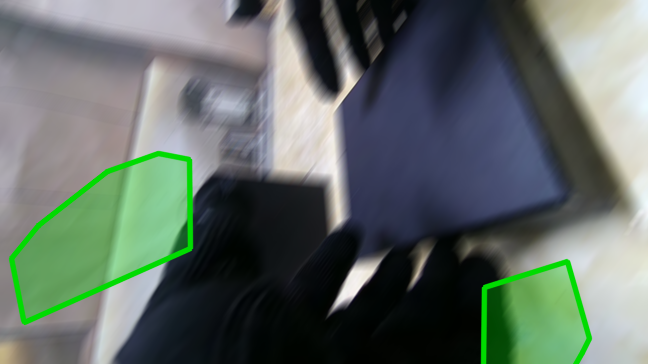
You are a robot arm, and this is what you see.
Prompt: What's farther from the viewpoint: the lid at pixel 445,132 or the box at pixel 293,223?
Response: The box

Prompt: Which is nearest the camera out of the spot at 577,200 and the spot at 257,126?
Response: The spot at 577,200

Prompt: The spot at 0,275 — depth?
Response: About 440 mm

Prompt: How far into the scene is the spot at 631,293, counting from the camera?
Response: About 103 mm

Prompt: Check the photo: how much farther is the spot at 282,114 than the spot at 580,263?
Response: About 565 mm

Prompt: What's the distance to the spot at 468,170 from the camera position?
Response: About 124 mm

